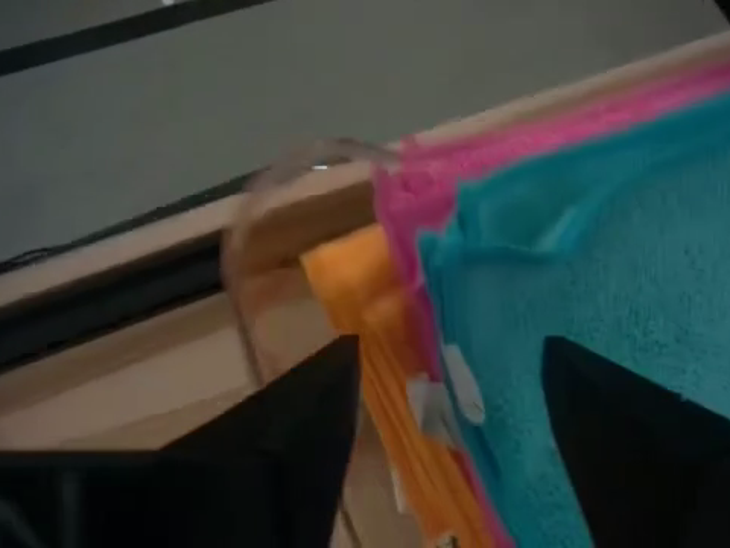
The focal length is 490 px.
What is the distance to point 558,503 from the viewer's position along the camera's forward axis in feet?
0.399

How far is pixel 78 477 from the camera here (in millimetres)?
36

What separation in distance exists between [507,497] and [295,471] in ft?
0.279

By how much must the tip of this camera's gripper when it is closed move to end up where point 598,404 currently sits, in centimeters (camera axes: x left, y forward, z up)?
(-1.6, -3.2, -0.1)

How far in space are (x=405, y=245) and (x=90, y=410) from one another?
0.146 meters

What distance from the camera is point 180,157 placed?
1149 mm

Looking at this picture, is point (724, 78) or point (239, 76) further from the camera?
point (239, 76)

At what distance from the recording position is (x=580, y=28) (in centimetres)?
124.0

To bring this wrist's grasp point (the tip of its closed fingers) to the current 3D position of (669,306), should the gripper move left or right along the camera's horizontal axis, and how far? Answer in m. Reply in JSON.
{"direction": "right", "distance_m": 0.065}

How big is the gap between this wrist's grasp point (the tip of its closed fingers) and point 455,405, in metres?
0.022

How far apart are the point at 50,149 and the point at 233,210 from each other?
3.865ft

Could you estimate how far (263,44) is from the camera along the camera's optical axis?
4.079 feet

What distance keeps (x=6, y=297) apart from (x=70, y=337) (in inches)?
0.98

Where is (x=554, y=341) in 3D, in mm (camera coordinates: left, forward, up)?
(-40, 99, -14)

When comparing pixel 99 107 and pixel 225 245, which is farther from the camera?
pixel 99 107

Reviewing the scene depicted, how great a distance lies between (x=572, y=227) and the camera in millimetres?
126

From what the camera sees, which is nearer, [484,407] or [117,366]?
[484,407]

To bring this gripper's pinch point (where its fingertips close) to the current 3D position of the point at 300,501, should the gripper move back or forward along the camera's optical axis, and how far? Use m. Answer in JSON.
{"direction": "back", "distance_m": 0.044}

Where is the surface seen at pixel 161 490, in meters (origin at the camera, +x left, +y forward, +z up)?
(0.014, 0.036, -0.015)

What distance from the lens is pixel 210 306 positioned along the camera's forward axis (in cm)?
20.4

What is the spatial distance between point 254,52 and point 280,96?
0.145m

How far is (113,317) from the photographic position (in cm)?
20.1

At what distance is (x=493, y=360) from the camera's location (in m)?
0.126

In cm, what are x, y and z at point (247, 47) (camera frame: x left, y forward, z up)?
(28.5, 124.2, 55.4)

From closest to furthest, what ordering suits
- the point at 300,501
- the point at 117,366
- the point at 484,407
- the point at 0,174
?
the point at 300,501, the point at 484,407, the point at 117,366, the point at 0,174

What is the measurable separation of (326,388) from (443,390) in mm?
60

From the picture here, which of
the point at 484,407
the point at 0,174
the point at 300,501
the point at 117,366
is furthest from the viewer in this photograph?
the point at 0,174
